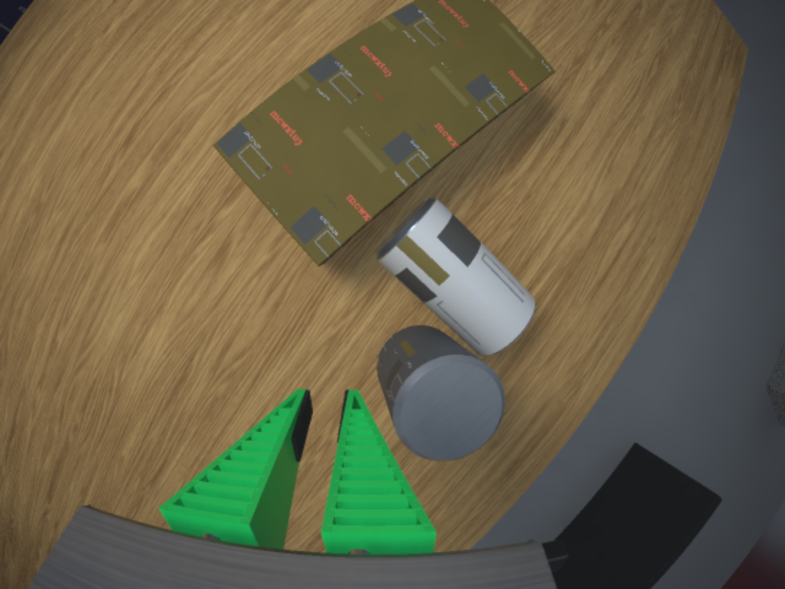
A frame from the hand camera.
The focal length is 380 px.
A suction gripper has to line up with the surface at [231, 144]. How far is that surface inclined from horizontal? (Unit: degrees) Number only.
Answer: 0
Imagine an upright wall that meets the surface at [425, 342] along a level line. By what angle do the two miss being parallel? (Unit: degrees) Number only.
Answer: 0
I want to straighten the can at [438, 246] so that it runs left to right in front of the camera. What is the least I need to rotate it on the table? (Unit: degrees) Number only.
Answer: 42
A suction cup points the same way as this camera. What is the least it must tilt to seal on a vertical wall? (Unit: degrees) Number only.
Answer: 80
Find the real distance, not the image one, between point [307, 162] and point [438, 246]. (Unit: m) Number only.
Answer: 0.11
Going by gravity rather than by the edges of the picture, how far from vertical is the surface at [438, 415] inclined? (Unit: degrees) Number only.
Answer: 90
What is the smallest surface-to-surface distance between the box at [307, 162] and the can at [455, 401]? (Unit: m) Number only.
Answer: 0.08
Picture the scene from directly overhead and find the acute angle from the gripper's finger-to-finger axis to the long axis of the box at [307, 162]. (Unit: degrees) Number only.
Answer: 41
